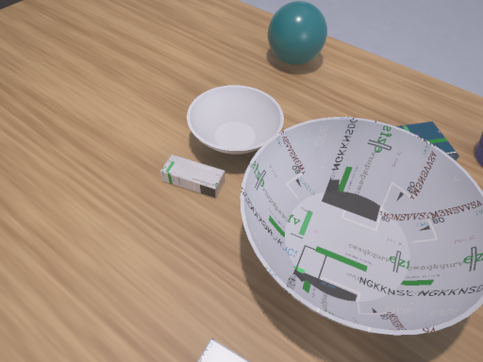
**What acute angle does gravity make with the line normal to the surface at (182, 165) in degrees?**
0

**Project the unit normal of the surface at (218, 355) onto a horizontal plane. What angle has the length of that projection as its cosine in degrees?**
90

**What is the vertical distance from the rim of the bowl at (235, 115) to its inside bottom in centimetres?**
2.6

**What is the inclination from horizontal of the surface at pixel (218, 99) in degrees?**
54

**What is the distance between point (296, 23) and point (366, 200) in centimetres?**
20.0

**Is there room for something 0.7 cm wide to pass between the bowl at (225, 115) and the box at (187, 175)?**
Yes.

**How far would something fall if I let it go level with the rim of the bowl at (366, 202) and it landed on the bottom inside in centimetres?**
5.2

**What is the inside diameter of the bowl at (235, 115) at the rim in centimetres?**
8.2

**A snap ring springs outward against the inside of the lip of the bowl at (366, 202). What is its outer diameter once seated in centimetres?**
16.4

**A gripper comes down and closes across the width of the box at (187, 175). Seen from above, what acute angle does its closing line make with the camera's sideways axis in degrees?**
72

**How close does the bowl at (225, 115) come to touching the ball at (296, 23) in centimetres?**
7.5

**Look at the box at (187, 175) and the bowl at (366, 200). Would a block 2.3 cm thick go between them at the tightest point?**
Yes.

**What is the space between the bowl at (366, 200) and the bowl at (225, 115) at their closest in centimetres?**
2.2

